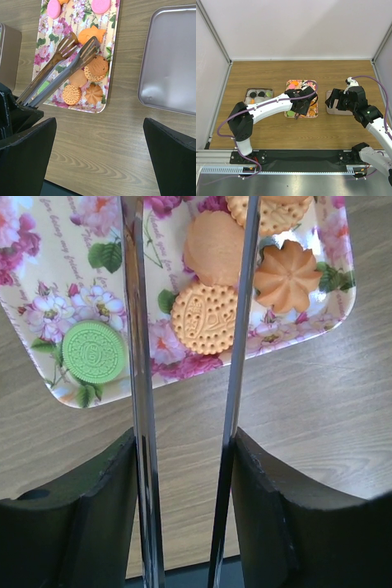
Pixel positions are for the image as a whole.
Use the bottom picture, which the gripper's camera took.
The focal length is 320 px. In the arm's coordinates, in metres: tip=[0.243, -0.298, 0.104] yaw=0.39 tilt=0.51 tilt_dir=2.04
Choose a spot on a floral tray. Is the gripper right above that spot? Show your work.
Floral tray: pixel (12, 245)
Going straight down, the gripper lands at: (190, 381)
Error right in the image ≈ -0.114 m
Error up in the image ≈ 0.087 m
Image right, in the arm's axes = (cos(yaw), sin(yaw)) = (cos(0.39), sin(0.39)) = (0.925, 0.380)
Image up, in the arm's axes = (-sin(yaw), cos(yaw)) = (-0.380, 0.925)
Move = error right × image right + error up × image up = -0.114 × (0.925, 0.380) + 0.087 × (-0.380, 0.925) = (-0.139, 0.037) m
Goal = tip + move = (0.243, -0.298) + (-0.139, 0.037) = (0.104, -0.261) m
Distance to move = √((-0.139)² + 0.037²) = 0.144 m
Lined up (within 0.02 m)? 0.144 ≥ 0.02, so no
